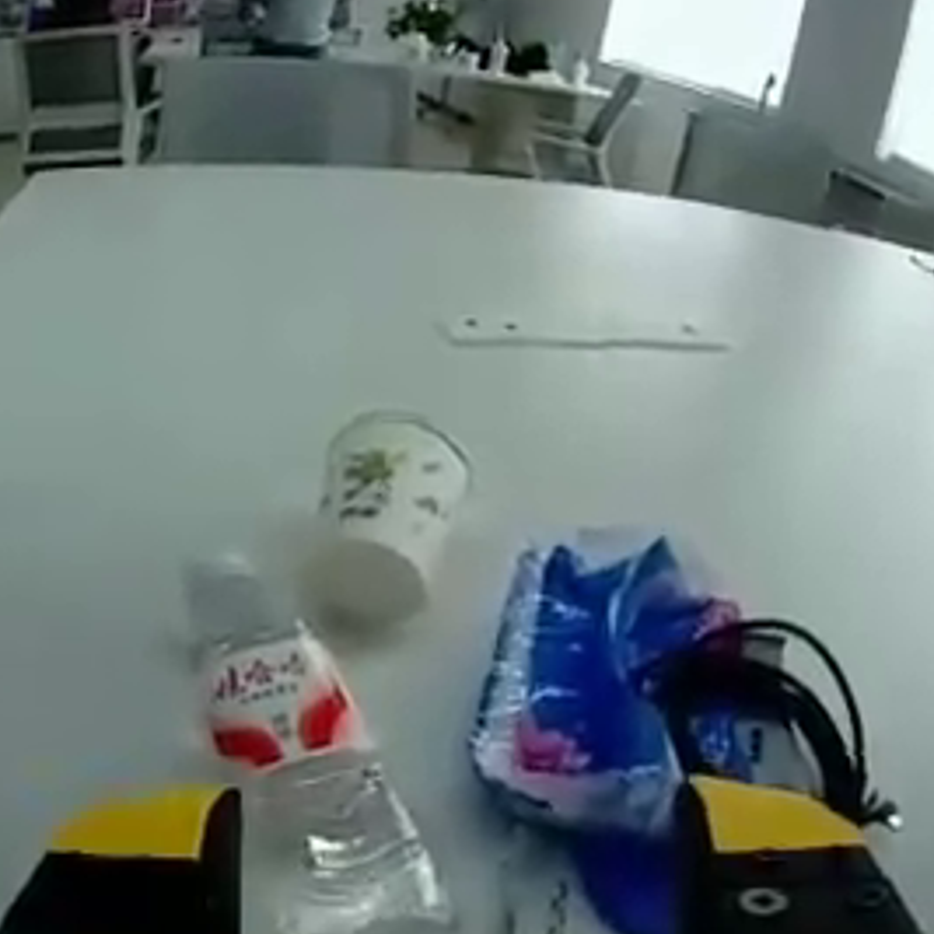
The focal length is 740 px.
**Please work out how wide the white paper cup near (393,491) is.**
0.055 meters.

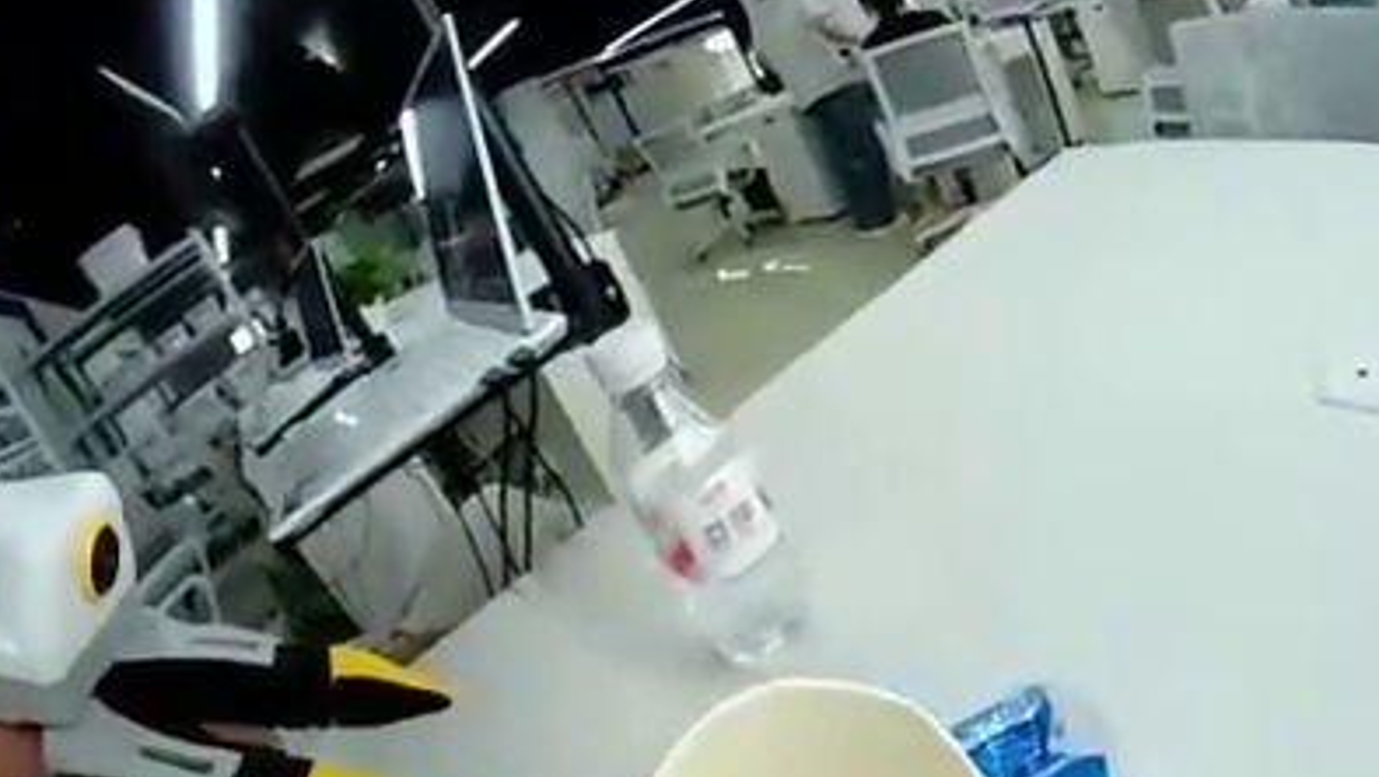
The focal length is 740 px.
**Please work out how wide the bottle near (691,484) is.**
0.052 meters.

